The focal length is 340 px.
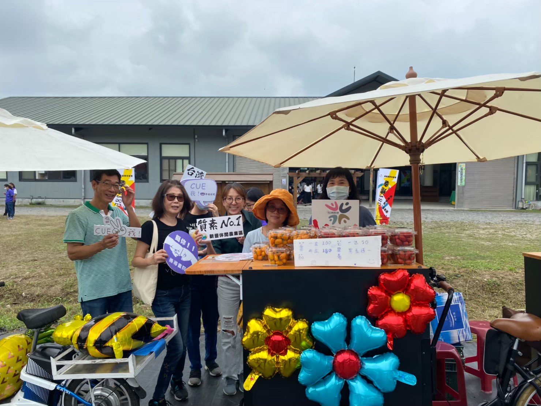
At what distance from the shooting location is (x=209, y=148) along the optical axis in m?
18.8

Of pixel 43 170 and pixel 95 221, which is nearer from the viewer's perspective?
pixel 43 170

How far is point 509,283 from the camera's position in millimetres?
5717

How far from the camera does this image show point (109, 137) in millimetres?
18979

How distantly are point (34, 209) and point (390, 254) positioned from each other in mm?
19936

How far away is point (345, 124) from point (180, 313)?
6.82ft

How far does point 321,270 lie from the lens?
217cm

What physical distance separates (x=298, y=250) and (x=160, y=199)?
1.34 meters

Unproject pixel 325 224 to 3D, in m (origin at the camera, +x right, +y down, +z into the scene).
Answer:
(0.42, 0.16, 2.65)

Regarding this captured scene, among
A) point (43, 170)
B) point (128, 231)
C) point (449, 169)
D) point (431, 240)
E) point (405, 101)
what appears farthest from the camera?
point (449, 169)

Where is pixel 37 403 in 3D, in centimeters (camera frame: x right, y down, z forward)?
(-158, 136, 232)

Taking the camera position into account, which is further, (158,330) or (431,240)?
(431,240)

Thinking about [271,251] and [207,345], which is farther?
[207,345]

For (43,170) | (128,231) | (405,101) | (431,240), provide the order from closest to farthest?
(43,170)
(128,231)
(405,101)
(431,240)

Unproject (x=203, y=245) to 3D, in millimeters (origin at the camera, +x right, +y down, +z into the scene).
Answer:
(-681, 436, 3496)

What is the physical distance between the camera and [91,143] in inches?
107

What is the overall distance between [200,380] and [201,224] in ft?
4.86

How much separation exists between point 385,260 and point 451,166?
24.9 m

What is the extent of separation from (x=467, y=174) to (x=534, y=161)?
3.33 m

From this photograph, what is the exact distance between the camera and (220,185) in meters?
7.10

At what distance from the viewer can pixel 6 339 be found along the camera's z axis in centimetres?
250

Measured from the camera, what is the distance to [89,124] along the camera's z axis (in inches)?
715

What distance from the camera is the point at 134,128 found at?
1879 centimetres
